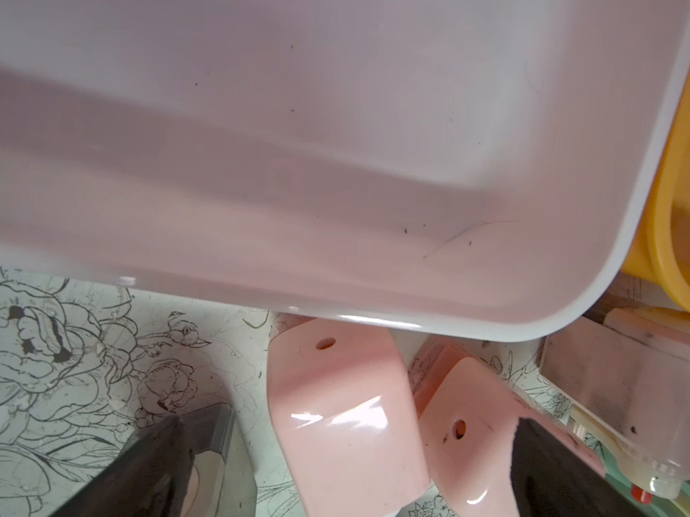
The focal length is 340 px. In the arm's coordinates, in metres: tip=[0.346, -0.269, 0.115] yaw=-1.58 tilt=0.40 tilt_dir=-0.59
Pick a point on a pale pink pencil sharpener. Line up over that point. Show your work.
Pale pink pencil sharpener: at (339, 390)
Where the gripper would land: (335, 385)
Gap right in the image ≈ 0.001 m
Gap up in the image ≈ -0.002 m
Image right, in the arm's axes = (cos(yaw), sin(yaw)) = (cos(-1.58), sin(-1.58)) = (-0.009, -1.000)
Image up, in the arm's axes = (-sin(yaw), cos(yaw)) = (1.000, -0.009)
Move = gap right × image right + gap up × image up = 0.001 × (-0.009, -1.000) + (-0.002) × (1.000, -0.009) = (-0.002, -0.001) m
New position = tip + move = (0.346, -0.269) + (-0.002, -0.001) = (0.344, -0.270) m
Length of the move = √((-0.002)² + (-0.001)²) = 0.002 m
Lined up before the move (within 0.02 m)? 0.002 < 0.02, so yes
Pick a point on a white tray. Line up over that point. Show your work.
White tray: at (349, 134)
Where the gripper would land: (335, 385)
Gap right in the image ≈ 0.021 m
Gap up in the image ≈ 0.093 m
Image right, in the arm's axes = (cos(yaw), sin(yaw)) = (cos(-1.58), sin(-1.58)) = (-0.009, -1.000)
Image up, in the arm's axes = (-sin(yaw), cos(yaw)) = (1.000, -0.009)
Move = gap right × image right + gap up × image up = 0.021 × (-0.009, -1.000) + 0.093 × (1.000, -0.009) = (0.093, -0.022) m
New position = tip + move = (0.346, -0.269) + (0.093, -0.022) = (0.439, -0.291) m
Length of the move = √(0.093² + (-0.022)²) = 0.096 m
Lined up before the move (within 0.02 m)? 0.096 ≥ 0.02, so no
